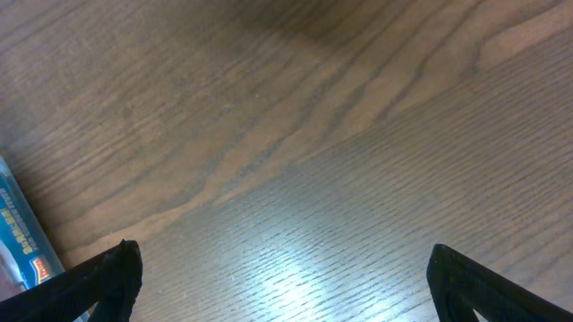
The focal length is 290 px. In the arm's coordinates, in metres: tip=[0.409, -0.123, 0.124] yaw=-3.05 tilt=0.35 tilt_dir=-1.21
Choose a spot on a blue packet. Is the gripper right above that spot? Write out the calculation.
Blue packet: at (30, 264)
Where the gripper would land: (301, 189)
Error right in the image: about -0.221 m
Error up in the image: about -0.065 m
Image right, in the arm's axes = (cos(yaw), sin(yaw)) = (cos(-3.05), sin(-3.05)) = (-0.996, -0.091)
Image up, in the arm's axes = (-sin(yaw), cos(yaw)) = (0.091, -0.996)
Move = error right * image right + error up * image up = -0.221 * (-0.996, -0.091) + (-0.065) * (0.091, -0.996) = (0.214, 0.085) m
Goal = tip + move = (0.409, -0.123) + (0.214, 0.085) = (0.623, -0.038) m
Distance to move = sqrt(0.214^2 + 0.085^2) = 0.230 m
Lined up (within 0.02 m)? 0.230 >= 0.02, so no
